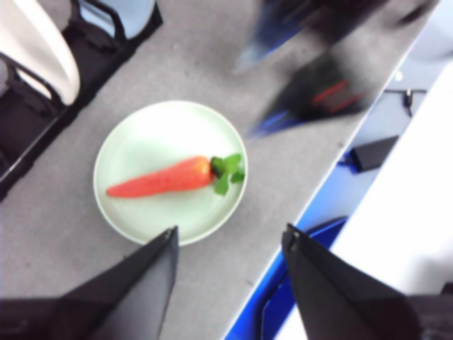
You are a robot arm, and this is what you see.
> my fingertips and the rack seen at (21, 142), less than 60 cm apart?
Yes.
